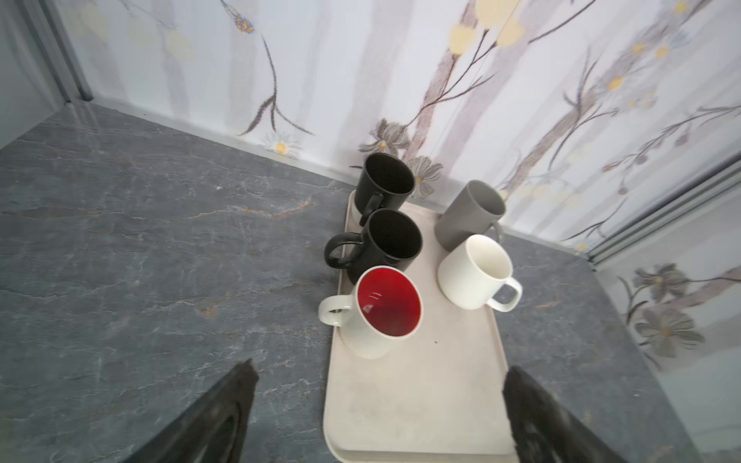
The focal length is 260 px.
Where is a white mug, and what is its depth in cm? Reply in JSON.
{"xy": [474, 271], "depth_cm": 37.7}
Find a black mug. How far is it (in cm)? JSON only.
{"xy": [400, 245], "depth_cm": 37.8}
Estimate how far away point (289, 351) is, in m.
0.304
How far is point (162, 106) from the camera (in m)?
0.445
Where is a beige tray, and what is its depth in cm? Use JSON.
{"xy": [415, 406], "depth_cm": 31.9}
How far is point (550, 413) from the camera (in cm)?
7.1
